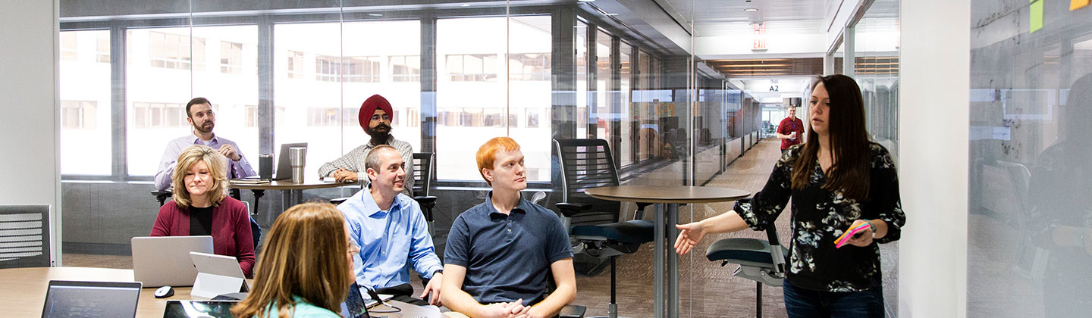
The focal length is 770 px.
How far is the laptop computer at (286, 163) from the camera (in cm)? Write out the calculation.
Edges: (296, 142), (278, 180)
True size ≈ 29.5 cm
Size in the image = sqrt((296 - 278)^2 + (180 - 142)^2) = 42 px
Depth = focal length * true size / size in the image = 770 * 29.5 / 42 = 540.8 cm
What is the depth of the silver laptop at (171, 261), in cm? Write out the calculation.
Edges: (131, 253), (213, 252)
True size ≈ 27.7 cm
Size in the image = sqrt((213 - 131)^2 + (253 - 252)^2) = 82 px
Depth = focal length * true size / size in the image = 770 * 27.7 / 82 = 260.1 cm
